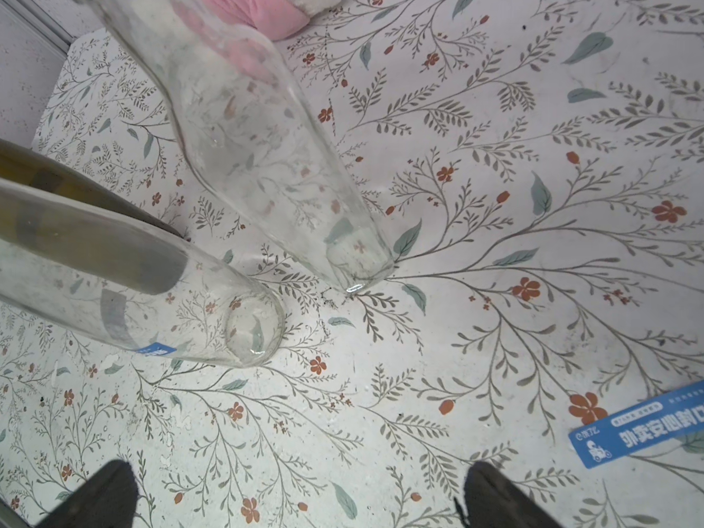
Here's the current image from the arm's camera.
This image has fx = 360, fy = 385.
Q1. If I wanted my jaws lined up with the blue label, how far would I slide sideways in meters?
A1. 0.201 right

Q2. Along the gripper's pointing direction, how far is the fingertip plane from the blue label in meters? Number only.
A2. 0.088

